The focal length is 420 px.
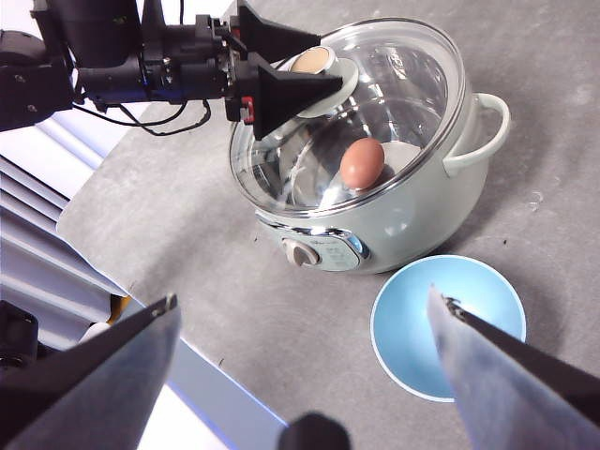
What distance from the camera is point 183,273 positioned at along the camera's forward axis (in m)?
0.580

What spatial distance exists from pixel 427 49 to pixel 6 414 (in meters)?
0.395

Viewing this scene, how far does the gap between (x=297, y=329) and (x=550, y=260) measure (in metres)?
0.252

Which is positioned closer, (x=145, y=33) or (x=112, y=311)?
(x=145, y=33)

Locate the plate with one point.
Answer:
[408,323]

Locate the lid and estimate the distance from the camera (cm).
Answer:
(352, 112), 46.9 cm

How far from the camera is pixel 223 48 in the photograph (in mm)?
307

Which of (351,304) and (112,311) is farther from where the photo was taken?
(112,311)

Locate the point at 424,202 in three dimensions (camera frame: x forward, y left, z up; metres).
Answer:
(0.343, -0.095, 0.017)

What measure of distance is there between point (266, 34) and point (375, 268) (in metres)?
0.231

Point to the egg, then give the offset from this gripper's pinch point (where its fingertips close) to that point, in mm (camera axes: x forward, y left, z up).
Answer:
[363, 162], offset (285, -55, 87)

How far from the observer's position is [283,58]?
387mm

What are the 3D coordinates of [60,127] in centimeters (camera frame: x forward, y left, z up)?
(134.2, 78.0, 30.6)

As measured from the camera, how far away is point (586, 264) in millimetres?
358

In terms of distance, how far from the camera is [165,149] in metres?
0.762

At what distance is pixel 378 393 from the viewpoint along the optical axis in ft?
1.263

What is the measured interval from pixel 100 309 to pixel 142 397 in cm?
175.8

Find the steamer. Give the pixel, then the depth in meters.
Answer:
[375,216], 0.339 meters

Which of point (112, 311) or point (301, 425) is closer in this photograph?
point (301, 425)

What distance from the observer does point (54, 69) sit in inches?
11.32

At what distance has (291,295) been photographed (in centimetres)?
48.0
